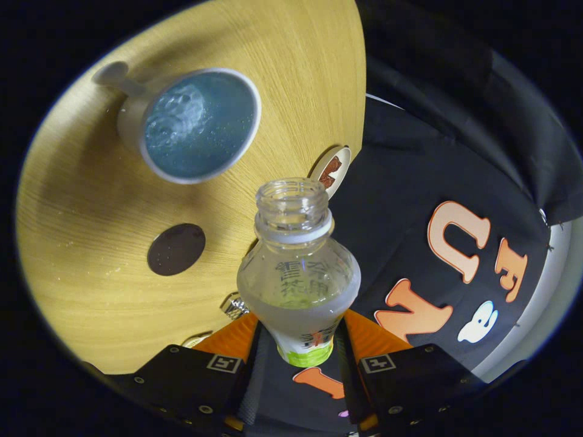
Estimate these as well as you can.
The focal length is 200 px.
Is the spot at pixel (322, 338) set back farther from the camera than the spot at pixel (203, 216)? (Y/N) N.
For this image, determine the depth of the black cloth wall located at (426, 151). The distance between the camera and the black cloth wall located at (426, 151) comes out to 72.7 centimeters.
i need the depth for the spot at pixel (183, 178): The distance between the camera and the spot at pixel (183, 178) comes out to 9.4 centimeters.
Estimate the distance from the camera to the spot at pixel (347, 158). In camera coordinates, the spot at pixel (347, 158) has a depth of 54.9 centimeters.
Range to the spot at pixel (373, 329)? From where the picture was taken, the spot at pixel (373, 329) is about 9.5 centimeters away.
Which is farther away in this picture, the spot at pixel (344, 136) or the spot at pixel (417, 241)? Looking at the spot at pixel (344, 136) and the spot at pixel (417, 241), the one further back is the spot at pixel (417, 241).
